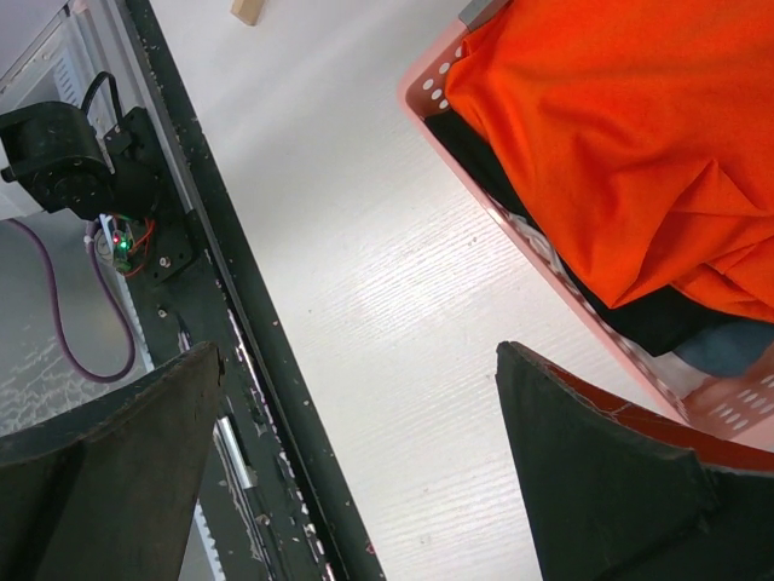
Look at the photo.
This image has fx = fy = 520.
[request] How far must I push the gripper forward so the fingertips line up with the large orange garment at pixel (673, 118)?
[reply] 15.3 centimetres
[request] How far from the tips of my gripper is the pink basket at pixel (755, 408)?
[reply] 23.7 centimetres
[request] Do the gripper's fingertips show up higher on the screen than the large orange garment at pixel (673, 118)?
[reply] no
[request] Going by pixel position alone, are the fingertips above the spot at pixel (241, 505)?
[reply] yes
